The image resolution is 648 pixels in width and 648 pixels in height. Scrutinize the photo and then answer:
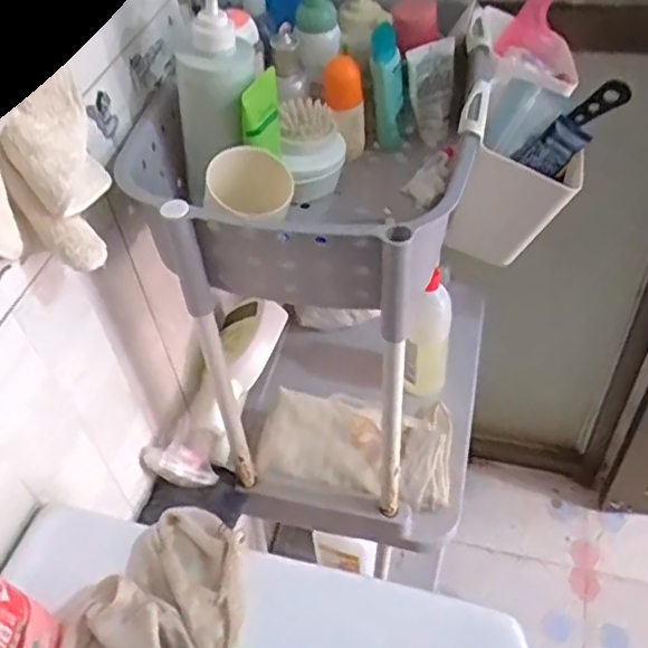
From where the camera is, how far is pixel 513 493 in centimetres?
142.7

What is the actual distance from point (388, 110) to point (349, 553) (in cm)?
70.6

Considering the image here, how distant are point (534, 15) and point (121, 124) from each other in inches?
16.99

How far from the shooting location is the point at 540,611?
125.9cm

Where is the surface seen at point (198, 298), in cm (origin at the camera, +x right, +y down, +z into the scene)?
(-10.6, -2.1, 58.1)

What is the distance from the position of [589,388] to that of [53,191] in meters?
1.147

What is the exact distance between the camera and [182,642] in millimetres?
456

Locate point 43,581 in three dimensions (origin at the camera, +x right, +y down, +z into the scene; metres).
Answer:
(-0.211, 0.193, 0.515)

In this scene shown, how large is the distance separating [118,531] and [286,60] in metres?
0.476

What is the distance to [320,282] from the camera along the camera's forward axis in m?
0.546

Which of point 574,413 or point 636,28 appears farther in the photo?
point 574,413

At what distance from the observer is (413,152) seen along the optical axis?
74.8 centimetres

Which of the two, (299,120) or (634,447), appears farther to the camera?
(634,447)

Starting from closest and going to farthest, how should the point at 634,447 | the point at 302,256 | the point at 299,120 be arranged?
the point at 302,256 < the point at 299,120 < the point at 634,447

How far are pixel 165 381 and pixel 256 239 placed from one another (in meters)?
0.300

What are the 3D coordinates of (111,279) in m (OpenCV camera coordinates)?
(-0.194, -0.040, 0.627)

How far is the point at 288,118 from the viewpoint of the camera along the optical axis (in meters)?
0.667

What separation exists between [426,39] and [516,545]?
3.305ft

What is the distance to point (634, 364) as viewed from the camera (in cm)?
136.2

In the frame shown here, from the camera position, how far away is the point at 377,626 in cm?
48.7

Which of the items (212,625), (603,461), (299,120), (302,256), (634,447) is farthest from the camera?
(603,461)

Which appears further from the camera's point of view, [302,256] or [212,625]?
[302,256]

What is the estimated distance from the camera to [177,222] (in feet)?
1.711
